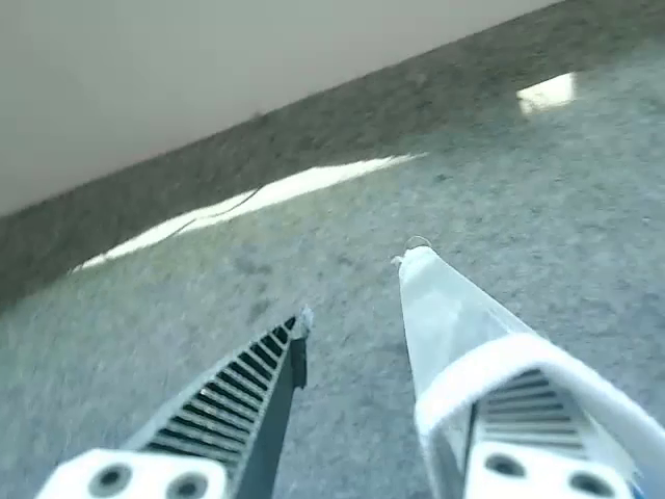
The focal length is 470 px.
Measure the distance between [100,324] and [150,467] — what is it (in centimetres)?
35.8

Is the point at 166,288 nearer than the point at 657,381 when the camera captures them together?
No

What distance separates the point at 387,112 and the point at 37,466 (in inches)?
15.48

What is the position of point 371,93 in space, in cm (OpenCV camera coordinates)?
(3.8, -14.4, 44.0)

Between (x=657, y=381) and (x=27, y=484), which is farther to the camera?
(x=27, y=484)

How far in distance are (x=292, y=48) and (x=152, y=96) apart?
13.2 centimetres

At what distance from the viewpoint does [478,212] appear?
1.135 feet

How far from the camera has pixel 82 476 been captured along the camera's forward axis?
72mm

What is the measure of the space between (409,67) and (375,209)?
0.16 m

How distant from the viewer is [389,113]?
16.57 inches

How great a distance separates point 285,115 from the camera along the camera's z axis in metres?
0.46

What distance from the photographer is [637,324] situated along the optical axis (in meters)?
0.28

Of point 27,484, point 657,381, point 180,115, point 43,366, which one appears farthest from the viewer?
point 180,115

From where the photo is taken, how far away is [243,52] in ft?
1.35

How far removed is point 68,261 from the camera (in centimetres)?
43.9

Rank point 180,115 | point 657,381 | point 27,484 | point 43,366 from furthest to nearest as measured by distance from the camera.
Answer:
1. point 180,115
2. point 43,366
3. point 27,484
4. point 657,381

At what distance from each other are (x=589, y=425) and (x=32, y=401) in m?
0.42

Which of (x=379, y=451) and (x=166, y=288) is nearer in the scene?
(x=379, y=451)

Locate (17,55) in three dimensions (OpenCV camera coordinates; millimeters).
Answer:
(-240, -147, 359)

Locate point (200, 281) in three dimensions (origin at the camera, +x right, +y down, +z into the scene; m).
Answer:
(-0.107, 0.027, 0.386)

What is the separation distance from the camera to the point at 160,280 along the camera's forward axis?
1.305ft

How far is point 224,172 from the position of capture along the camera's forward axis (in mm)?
441

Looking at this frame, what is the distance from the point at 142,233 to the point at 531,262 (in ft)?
1.07
